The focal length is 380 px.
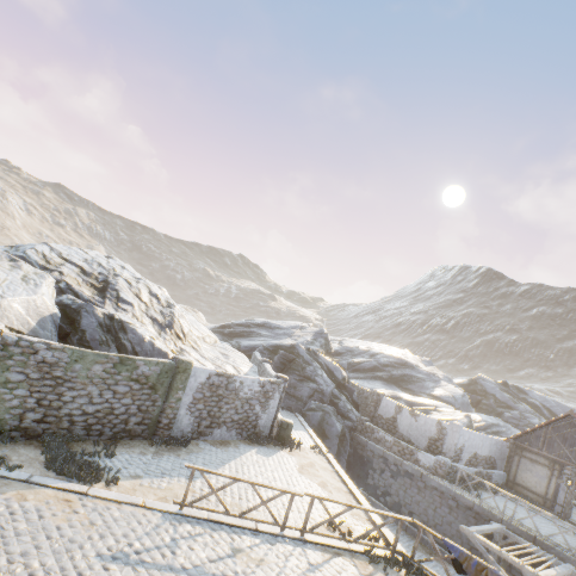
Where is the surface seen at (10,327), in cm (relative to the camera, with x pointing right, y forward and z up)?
(-922, 1263, -138)

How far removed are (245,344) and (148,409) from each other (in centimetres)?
1916

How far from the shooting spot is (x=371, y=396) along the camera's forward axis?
2794 centimetres

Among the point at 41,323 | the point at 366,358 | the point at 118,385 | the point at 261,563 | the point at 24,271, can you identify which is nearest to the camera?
the point at 261,563

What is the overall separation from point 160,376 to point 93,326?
377 centimetres

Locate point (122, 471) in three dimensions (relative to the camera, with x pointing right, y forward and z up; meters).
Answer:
(-4.98, 11.21, -5.58)

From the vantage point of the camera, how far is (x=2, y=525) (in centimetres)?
759

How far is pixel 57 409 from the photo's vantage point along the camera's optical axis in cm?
1189

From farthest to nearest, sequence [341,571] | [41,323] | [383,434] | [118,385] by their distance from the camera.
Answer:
[383,434] > [41,323] > [118,385] > [341,571]

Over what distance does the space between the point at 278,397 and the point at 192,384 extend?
16.8 ft

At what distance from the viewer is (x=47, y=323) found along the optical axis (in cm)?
1445

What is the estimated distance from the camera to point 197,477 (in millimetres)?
12293

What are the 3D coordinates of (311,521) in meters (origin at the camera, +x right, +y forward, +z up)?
(0.75, 11.68, -7.43)

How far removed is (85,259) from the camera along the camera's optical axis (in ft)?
77.1

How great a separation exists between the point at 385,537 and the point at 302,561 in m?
3.86

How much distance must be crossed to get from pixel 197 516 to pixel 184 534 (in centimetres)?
85

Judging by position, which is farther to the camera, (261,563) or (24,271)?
(24,271)

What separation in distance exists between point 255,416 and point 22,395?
969 centimetres

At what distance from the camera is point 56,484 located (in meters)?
9.44

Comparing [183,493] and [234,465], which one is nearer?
[183,493]

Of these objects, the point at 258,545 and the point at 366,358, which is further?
the point at 366,358

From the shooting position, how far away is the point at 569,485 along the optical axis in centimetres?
1985

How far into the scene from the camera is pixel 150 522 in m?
9.15
